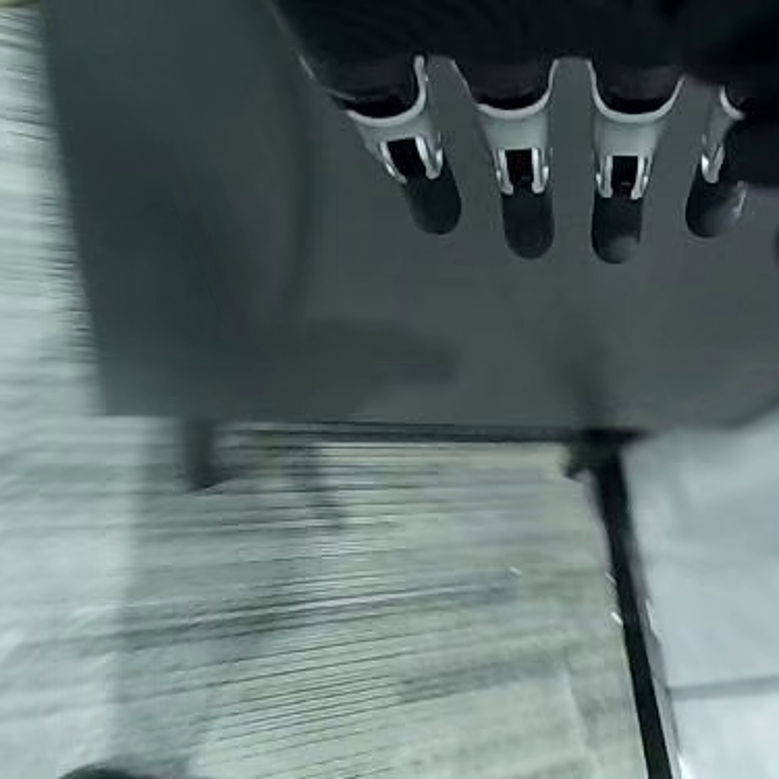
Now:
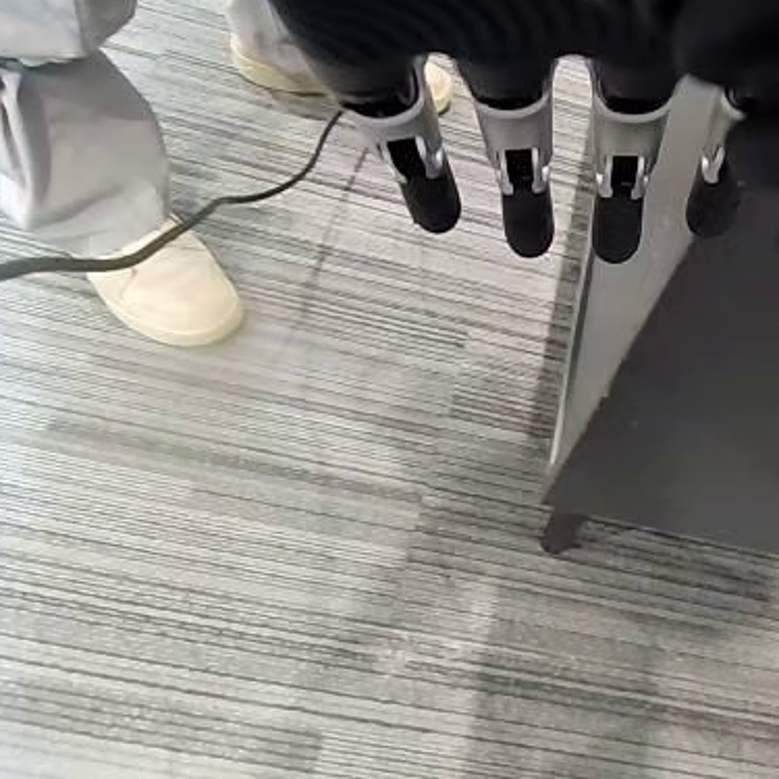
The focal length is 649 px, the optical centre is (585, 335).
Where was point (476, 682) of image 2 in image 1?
[114, 643]
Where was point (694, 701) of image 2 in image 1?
[375, 592]
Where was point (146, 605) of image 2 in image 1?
out of view
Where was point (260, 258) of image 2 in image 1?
out of view
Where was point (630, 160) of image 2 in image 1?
on the gripper
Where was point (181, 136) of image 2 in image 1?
out of view
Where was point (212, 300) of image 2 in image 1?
out of view
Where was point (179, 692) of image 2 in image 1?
out of view
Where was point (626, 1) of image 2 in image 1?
on the gripper
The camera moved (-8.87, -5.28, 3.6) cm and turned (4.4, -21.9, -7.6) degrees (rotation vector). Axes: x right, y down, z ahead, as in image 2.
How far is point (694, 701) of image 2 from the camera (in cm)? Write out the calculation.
In image 1: (375, 592)
Lens distortion: small
Without the rotation = (375, 592) rotated by (-4.4, 21.9, 7.6) degrees = (593, 622)
Disparity in x = 593 - 694 = -101 px
Pixels from centre = 593 - 585 = 8 px
Depth = (focal length · move right - pixels from centre · move ahead) / disparity = (649 · (-8.87) - 8 · 3.6) / (-101) = (-5756.63 - 28.8) / (-101) = -5785.43 / (-101) = 57.3 cm
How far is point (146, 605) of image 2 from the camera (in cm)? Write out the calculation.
In image 1: out of view, so can't triangulate
Depth by eye ≈ 52.5 cm
